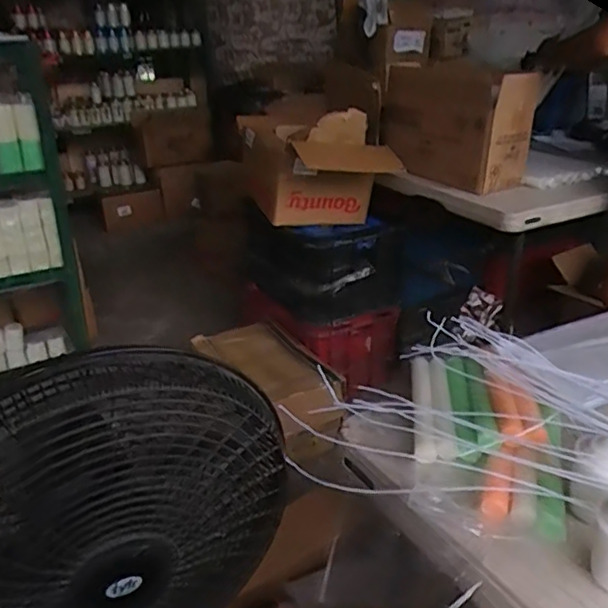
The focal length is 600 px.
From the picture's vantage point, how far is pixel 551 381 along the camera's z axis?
0.675 m

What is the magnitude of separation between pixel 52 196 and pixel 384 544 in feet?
4.720

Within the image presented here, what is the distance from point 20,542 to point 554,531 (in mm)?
462

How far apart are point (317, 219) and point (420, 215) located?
323 mm

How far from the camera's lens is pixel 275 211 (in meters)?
1.832

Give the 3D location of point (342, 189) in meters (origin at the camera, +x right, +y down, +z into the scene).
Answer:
(0.122, -0.360, 1.872)

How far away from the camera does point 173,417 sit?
557 millimetres

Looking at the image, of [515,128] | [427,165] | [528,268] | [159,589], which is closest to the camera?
[159,589]

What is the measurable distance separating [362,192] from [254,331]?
56.7 cm

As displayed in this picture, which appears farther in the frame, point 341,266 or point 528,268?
point 528,268

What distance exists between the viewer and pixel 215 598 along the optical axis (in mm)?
706

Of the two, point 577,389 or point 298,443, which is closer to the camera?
point 577,389

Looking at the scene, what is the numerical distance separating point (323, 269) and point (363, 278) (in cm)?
14.5

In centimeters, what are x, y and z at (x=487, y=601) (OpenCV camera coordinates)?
(14.6, 23.7, 47.5)

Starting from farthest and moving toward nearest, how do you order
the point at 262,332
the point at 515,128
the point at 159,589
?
the point at 262,332
the point at 515,128
the point at 159,589

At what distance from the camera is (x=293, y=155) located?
174.5 cm

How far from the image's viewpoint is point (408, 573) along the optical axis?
1148 mm

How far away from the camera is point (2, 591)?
0.529 m

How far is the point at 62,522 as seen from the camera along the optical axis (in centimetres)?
52.0

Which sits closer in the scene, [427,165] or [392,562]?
[392,562]

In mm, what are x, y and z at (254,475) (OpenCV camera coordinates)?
(-53, 185, 641)

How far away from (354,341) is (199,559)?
4.389ft

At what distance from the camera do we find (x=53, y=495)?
1.665 ft
